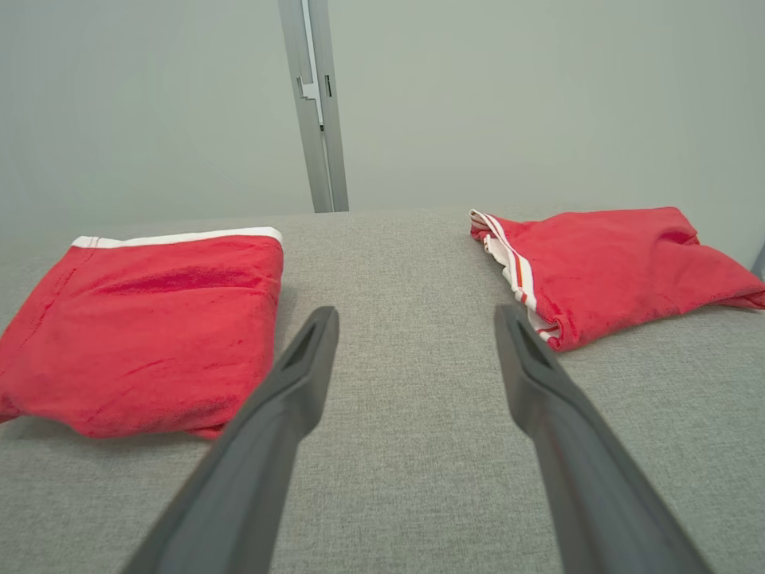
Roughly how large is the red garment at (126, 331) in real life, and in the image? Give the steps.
Physical size ~ 16.4 cm
Endpoints: (4, 331), (273, 333)
Size in the image = sqrt((273 - 4)**2 + (333 - 331)**2) = 269 px
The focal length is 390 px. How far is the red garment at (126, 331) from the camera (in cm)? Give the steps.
Depth = focal length * physical size / size in the image = 390 * 16.4 / 269 = 23.8 cm
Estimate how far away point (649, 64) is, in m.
0.612
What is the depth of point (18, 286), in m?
0.355
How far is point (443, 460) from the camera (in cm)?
20.8
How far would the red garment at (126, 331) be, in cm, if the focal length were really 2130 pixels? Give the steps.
Depth = focal length * physical size / size in the image = 2130 * 16.4 / 269 = 129.9 cm
